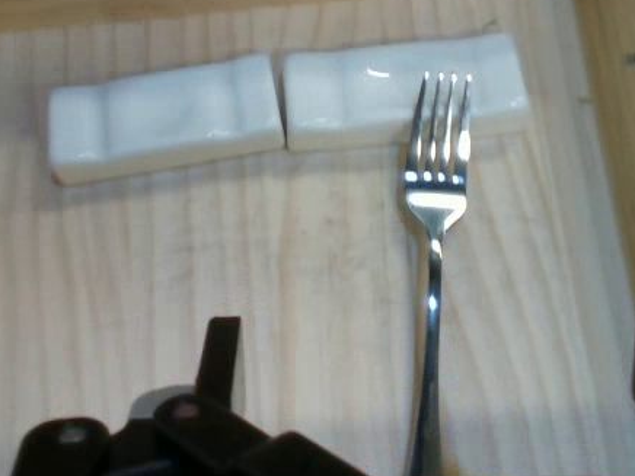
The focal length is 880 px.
[request] Would you say the small white rest block located at [144, 123] is wider than 30 mm? Yes or no?
[reply] yes
